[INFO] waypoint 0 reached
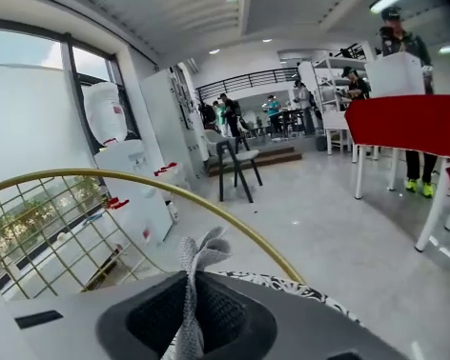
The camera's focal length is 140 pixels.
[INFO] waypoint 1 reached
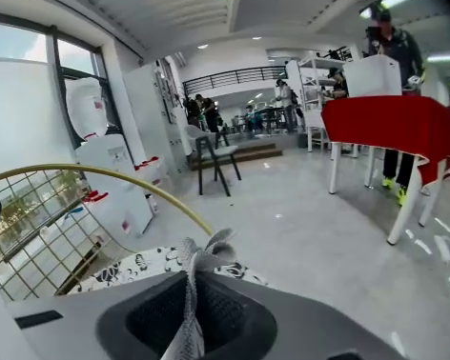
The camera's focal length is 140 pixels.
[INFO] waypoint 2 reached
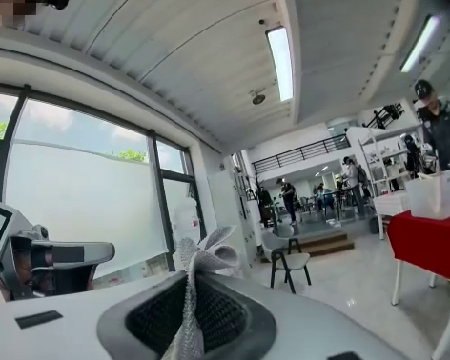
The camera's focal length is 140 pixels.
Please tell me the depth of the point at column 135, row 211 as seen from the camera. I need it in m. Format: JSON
{"result_m": 1.40}

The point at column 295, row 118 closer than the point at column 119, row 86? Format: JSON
{"result": false}

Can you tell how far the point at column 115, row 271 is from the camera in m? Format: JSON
{"result_m": 0.94}

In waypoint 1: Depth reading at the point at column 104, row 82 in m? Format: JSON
{"result_m": 1.47}

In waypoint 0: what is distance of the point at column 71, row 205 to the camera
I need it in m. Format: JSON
{"result_m": 0.81}

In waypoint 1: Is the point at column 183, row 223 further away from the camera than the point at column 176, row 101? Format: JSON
{"result": false}

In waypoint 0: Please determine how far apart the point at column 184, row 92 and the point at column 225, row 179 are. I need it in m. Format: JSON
{"result_m": 1.80}

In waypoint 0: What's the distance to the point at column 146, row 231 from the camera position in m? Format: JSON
{"result_m": 0.82}

